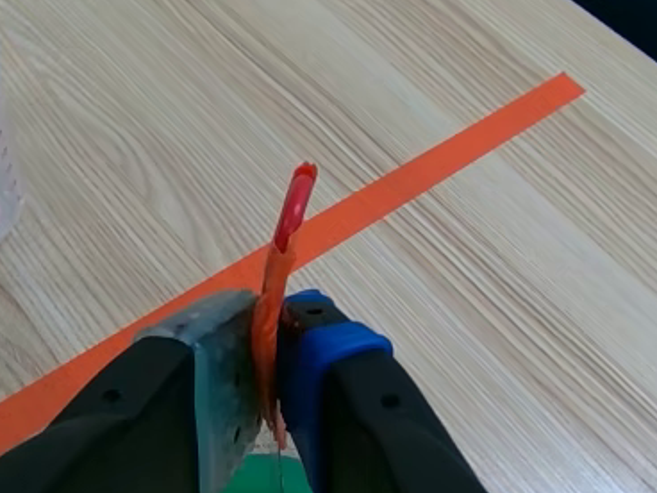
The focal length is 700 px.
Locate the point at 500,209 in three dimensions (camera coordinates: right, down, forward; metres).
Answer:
(0.090, -0.019, 0.367)

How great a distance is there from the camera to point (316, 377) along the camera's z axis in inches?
4.06

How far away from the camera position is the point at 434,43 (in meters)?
0.438

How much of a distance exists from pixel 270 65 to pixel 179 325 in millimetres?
322

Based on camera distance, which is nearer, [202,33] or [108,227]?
[108,227]

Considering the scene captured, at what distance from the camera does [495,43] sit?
1.461 ft

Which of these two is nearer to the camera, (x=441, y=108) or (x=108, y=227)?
(x=108, y=227)

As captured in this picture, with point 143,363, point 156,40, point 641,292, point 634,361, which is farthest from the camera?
point 156,40

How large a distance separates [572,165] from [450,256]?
0.333 feet

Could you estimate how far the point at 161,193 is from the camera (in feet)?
1.145

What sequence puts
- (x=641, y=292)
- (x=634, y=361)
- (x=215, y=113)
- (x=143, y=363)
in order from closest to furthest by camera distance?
(x=143, y=363)
(x=634, y=361)
(x=641, y=292)
(x=215, y=113)

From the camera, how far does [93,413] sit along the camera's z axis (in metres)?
0.086

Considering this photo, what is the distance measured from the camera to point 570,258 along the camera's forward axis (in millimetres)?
354

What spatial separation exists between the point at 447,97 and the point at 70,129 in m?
0.209

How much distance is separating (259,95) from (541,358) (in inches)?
8.15

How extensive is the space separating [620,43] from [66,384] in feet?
1.286

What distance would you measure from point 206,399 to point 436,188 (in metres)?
0.279

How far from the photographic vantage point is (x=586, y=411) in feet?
1.001

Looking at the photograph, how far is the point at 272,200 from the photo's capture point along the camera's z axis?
354 mm

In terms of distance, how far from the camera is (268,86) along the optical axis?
0.401 m

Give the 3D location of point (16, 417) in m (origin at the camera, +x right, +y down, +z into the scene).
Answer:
(-0.125, 0.068, 0.275)

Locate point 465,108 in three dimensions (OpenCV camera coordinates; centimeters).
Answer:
(7.9, -7.9, 40.9)
